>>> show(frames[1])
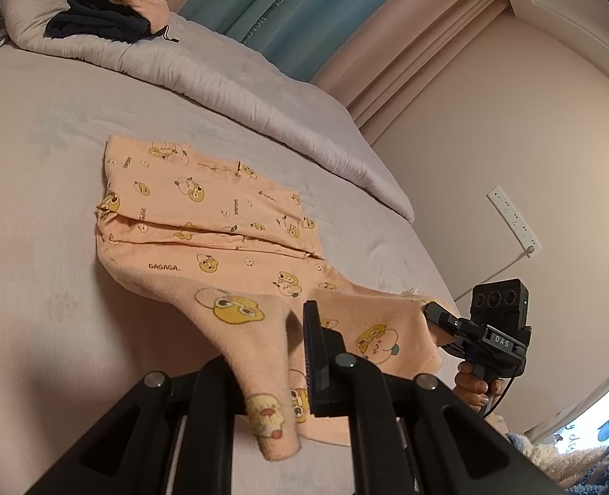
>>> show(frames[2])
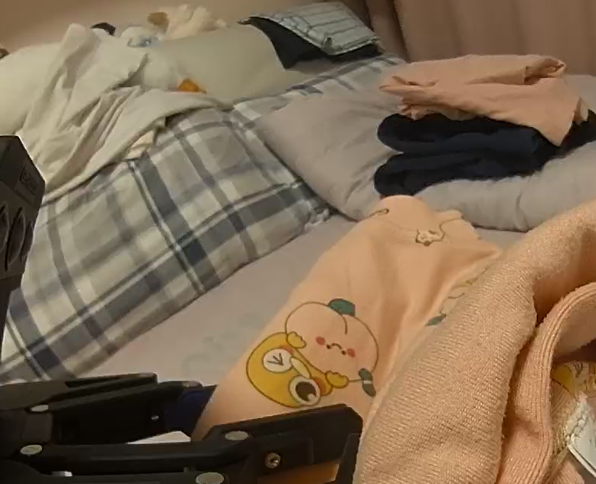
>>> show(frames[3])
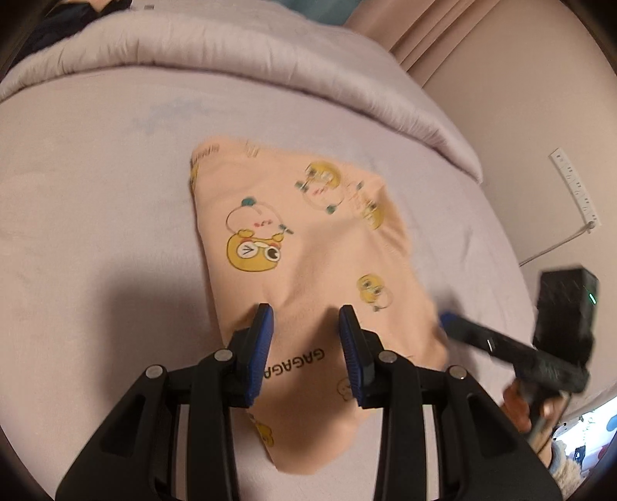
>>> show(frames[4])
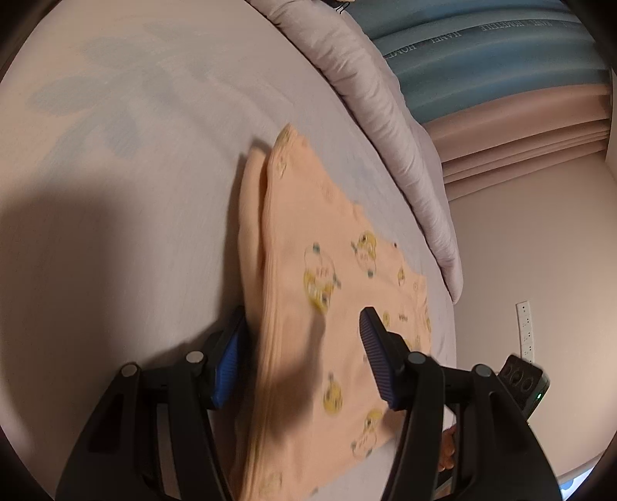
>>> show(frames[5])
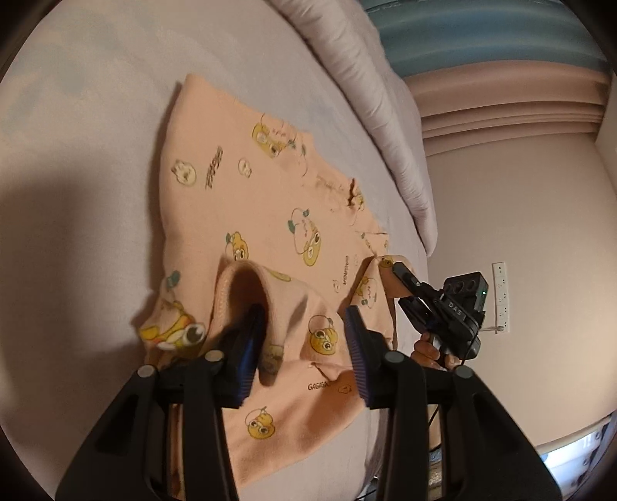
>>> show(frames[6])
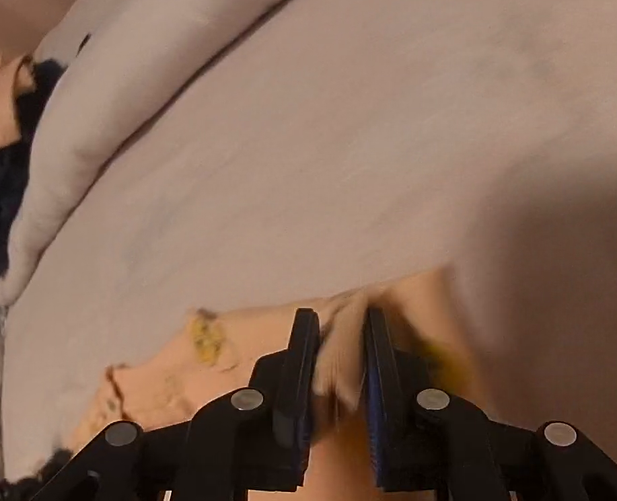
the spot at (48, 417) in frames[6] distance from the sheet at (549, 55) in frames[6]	51.3 cm
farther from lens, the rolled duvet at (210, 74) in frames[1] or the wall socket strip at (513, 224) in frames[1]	the wall socket strip
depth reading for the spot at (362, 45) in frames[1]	112.5 cm
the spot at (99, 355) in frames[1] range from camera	14.0 cm
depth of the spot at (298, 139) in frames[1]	64.9 cm
